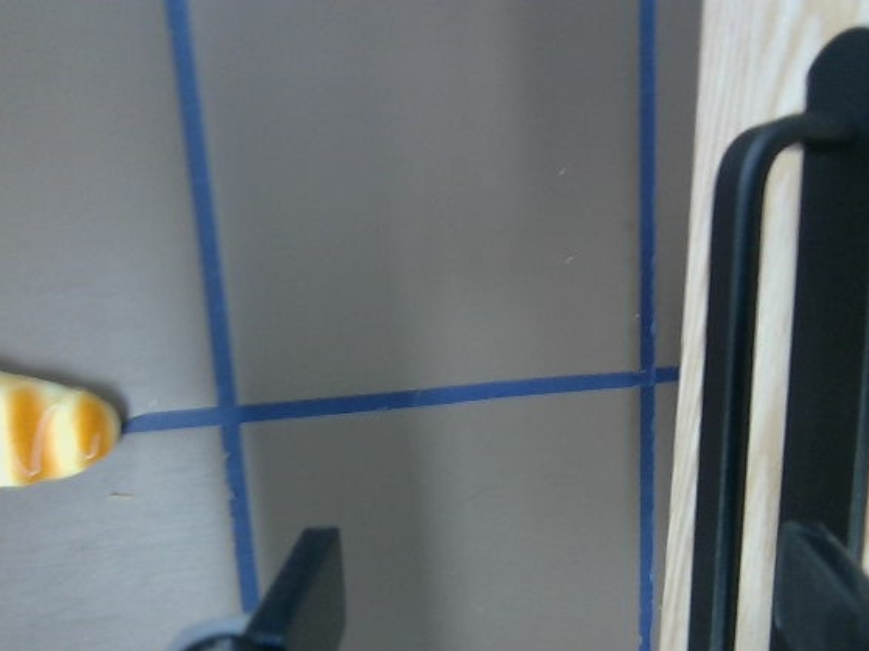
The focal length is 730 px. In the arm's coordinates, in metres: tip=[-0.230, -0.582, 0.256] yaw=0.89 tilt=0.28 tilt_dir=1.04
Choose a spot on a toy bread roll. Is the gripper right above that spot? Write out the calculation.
Toy bread roll: pixel (52, 428)
Spot straight below the gripper: (412, 367)
Gap right in the image ≈ -0.174 m
Gap up in the image ≈ -0.014 m
Image right, in the arm's axes = (cos(yaw), sin(yaw)) = (cos(0.89), sin(0.89)) = (0.629, 0.777)
Image up, in the arm's axes = (-sin(yaw), cos(yaw)) = (-0.777, 0.629)
Move = gap right · image right + gap up · image up = -0.174 · (0.629, 0.777) + (-0.014) · (-0.777, 0.629) = (-0.099, -0.144) m
New position = tip + move = (-0.230, -0.582) + (-0.099, -0.144) = (-0.329, -0.726) m
Length of the move = √((-0.099)² + (-0.144)²) = 0.175 m
Lined up (within 0.02 m)? 0.175 ≥ 0.02, so no
